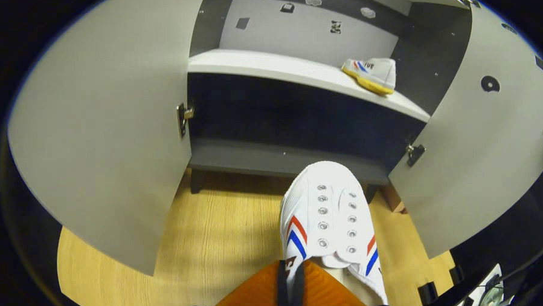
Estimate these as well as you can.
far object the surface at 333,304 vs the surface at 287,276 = the surface at 287,276
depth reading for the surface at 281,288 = 3.3 inches
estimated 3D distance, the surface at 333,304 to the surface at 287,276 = 1.7 inches
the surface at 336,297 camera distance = 2.7 inches
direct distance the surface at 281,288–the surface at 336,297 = 1.3 inches
